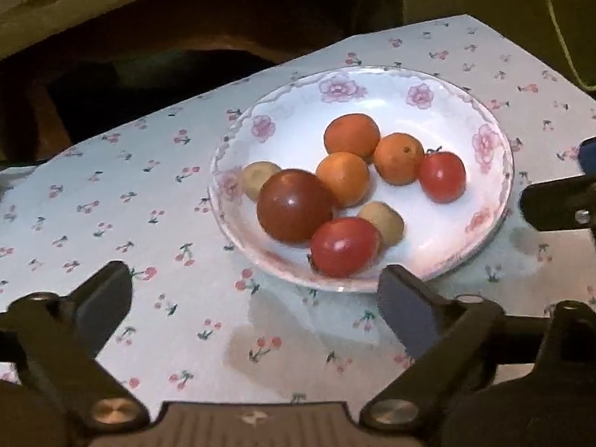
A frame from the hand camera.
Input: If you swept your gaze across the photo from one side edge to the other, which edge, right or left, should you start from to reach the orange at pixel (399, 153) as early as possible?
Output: right
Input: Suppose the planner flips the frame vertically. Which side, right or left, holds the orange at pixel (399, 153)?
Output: right
